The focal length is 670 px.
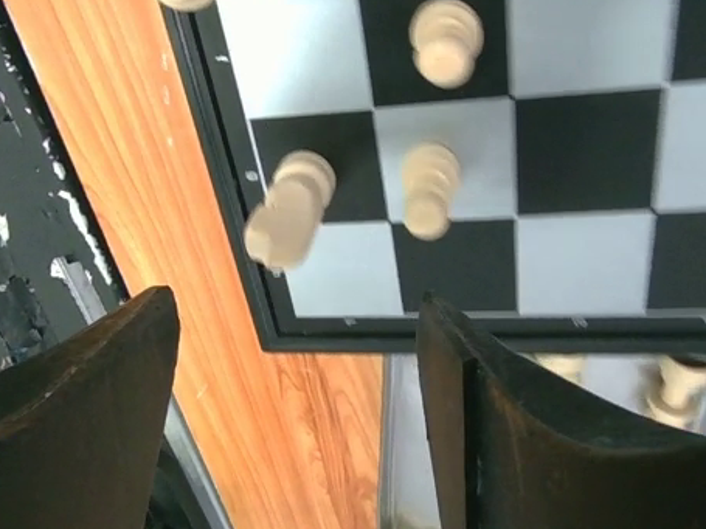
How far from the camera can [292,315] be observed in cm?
22.4

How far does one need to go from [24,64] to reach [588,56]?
0.563 ft

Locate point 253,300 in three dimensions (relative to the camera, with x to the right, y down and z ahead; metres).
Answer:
(-0.033, 0.012, 0.219)

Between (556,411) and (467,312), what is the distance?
0.426ft

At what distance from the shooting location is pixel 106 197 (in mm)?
232

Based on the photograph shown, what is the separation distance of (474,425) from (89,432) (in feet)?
0.174

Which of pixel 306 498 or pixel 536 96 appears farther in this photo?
pixel 306 498

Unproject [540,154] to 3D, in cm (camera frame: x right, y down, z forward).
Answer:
(4.9, -2.9, 17.5)

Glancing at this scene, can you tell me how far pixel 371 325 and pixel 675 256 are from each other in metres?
0.092

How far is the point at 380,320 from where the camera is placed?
0.218 meters

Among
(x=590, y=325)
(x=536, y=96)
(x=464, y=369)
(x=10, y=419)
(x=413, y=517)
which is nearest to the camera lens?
(x=10, y=419)

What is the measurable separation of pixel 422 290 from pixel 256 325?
0.190ft

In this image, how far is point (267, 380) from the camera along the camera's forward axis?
276 mm

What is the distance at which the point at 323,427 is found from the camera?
28.7 cm

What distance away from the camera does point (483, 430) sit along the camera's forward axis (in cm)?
8.9

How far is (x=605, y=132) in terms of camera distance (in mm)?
169

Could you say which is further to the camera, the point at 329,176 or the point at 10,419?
the point at 329,176

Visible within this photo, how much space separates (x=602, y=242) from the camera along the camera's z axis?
0.188 metres

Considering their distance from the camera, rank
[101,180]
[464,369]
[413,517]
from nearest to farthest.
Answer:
[464,369], [101,180], [413,517]

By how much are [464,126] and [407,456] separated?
16.4 cm

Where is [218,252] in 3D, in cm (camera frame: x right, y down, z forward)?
(-4.9, -0.5, 23.9)

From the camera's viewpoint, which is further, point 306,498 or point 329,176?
point 306,498

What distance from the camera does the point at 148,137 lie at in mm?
215
